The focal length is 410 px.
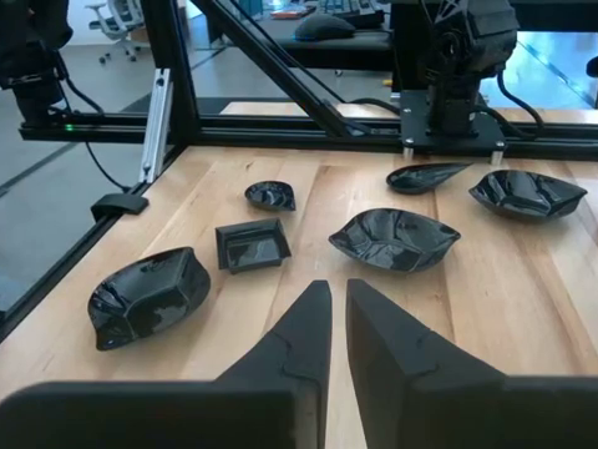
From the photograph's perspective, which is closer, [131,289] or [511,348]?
[511,348]

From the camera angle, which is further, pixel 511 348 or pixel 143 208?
pixel 143 208

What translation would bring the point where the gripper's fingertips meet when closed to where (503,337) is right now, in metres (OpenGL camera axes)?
(0.135, -0.061, -0.176)

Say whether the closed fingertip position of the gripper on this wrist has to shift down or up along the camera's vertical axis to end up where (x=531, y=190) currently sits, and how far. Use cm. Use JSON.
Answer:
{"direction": "up", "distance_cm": 5.3}

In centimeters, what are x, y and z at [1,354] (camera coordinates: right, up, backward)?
(-21.8, -9.5, -29.5)

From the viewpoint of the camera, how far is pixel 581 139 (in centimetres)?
50.3

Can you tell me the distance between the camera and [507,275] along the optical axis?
33.5 cm

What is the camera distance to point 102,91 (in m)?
3.432

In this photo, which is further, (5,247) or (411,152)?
(5,247)

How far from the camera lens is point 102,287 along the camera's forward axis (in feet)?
1.010

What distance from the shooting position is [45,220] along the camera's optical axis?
1.966 m

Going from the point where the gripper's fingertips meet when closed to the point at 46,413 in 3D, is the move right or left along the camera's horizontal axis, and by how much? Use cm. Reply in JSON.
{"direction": "left", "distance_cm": 3.3}

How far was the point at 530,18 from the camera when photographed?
686mm

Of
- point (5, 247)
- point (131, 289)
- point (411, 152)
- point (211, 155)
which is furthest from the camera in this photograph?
point (5, 247)

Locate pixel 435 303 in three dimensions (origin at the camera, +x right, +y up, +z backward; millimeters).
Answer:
(107, -62, -315)

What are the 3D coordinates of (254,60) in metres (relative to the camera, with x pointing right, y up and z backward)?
(-0.055, 0.206, -0.510)

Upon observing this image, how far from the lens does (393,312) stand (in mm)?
83

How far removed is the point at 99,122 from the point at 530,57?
3965 mm

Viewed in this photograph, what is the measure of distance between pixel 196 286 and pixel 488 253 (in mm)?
254

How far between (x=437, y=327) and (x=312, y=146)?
1.056 ft

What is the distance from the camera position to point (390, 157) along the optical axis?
519 millimetres

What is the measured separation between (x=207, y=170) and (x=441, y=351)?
1.576ft

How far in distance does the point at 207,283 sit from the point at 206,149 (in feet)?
0.993

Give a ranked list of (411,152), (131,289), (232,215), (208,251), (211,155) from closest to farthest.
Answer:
(131,289), (208,251), (232,215), (411,152), (211,155)

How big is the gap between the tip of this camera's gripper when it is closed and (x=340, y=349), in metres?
0.189

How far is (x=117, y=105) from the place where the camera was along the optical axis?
10.331 ft

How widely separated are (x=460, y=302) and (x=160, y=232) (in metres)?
0.289
